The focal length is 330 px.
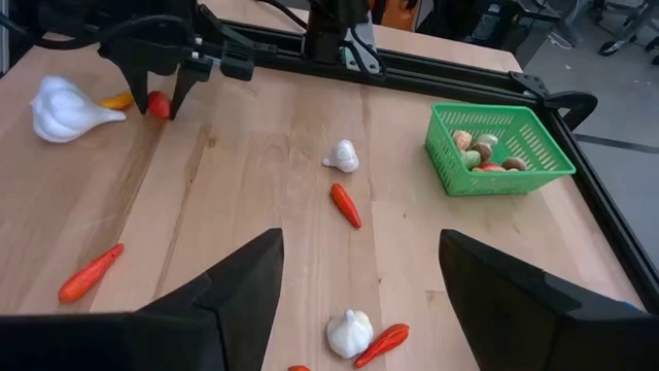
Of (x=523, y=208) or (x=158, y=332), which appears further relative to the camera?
(x=523, y=208)

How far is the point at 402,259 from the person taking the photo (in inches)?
13.16

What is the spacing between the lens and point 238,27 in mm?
483

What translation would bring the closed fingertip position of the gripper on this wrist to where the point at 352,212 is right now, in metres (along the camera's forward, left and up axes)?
(0.236, -0.013, -0.008)

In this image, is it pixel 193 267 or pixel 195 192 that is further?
pixel 195 192

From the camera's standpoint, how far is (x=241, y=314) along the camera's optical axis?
2.65 inches

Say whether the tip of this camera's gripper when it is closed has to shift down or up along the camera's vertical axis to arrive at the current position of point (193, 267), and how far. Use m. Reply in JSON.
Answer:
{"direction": "down", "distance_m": 0.051}

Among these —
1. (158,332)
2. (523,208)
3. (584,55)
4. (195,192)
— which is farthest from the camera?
(584,55)

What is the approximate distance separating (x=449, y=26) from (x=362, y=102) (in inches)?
75.21

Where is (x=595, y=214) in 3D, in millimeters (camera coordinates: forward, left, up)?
(427, -343, -36)

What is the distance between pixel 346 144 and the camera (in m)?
0.369

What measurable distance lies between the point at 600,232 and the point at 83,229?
0.567 metres

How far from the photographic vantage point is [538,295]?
0.066m

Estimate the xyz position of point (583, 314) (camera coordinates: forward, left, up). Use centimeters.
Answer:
(5.9, -4.5, -2.3)

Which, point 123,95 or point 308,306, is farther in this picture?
point 123,95

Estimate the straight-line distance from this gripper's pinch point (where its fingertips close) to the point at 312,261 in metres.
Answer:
0.212

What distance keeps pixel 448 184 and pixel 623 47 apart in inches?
156.29

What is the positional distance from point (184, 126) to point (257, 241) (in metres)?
0.333

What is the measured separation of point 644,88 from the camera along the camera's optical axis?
8.792 ft

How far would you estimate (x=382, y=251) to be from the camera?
0.335 m

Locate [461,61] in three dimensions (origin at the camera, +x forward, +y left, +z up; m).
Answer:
(0.589, -0.234, 0.222)

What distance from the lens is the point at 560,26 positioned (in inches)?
118.39

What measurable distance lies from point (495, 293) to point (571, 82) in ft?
10.235

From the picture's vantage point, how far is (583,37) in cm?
308.0

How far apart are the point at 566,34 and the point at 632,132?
1.285m

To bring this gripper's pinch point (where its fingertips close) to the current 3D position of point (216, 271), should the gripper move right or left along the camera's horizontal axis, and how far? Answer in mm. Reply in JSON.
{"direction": "left", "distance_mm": 36}

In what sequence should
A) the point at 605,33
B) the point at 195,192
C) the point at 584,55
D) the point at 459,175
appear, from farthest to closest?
the point at 605,33 → the point at 584,55 → the point at 459,175 → the point at 195,192
